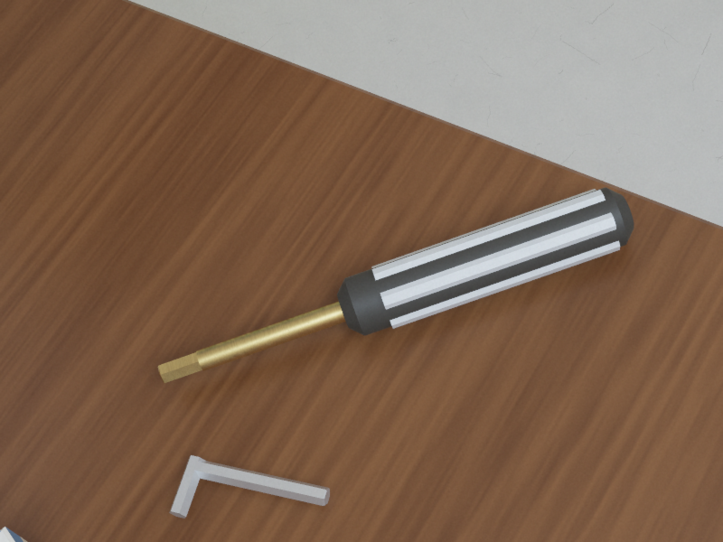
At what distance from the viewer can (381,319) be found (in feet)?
0.922

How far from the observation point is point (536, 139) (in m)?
1.041

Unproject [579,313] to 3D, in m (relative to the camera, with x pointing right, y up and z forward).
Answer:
(0.052, -0.010, 0.283)

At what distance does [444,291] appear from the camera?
28.0 centimetres

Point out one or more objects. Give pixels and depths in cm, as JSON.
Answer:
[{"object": "screwdriver", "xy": [446, 275], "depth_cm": 27.8}]

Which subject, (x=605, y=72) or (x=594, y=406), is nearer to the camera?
(x=594, y=406)

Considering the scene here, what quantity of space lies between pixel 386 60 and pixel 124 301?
32.98 inches

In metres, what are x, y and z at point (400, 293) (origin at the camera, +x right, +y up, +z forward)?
(0.009, -0.005, 0.278)

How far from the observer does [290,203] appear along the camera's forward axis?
315 millimetres

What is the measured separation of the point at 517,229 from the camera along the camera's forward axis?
280 millimetres

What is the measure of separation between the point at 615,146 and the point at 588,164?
2.8 cm

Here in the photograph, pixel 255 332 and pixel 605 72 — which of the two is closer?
pixel 255 332

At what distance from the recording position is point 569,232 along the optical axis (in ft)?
0.909

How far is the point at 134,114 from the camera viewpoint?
34.1 centimetres

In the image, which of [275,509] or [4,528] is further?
[275,509]

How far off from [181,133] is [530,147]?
734 mm

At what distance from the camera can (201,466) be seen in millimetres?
279

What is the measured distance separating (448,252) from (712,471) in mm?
77
